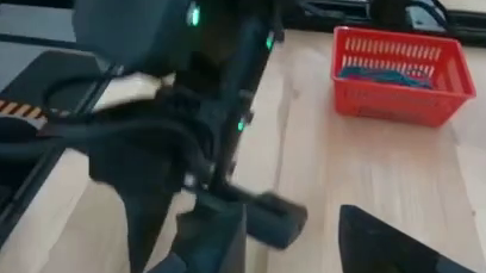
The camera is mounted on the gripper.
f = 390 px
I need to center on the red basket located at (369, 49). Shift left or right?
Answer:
right
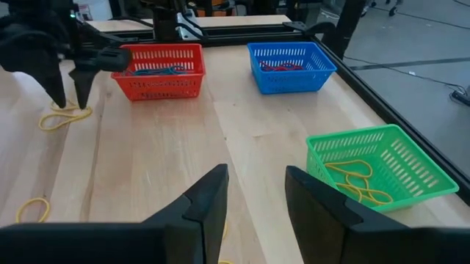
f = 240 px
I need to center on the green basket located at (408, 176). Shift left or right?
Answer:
right
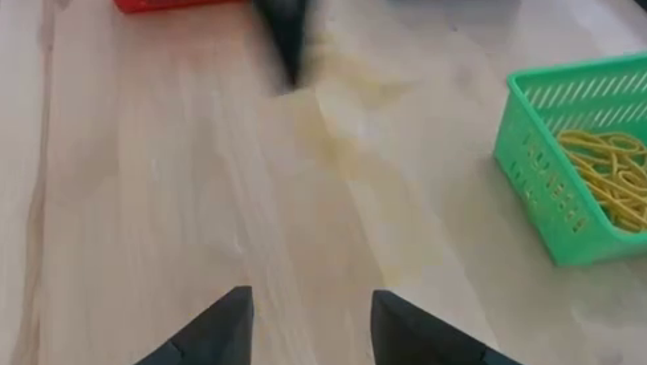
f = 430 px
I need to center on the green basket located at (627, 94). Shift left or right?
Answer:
right
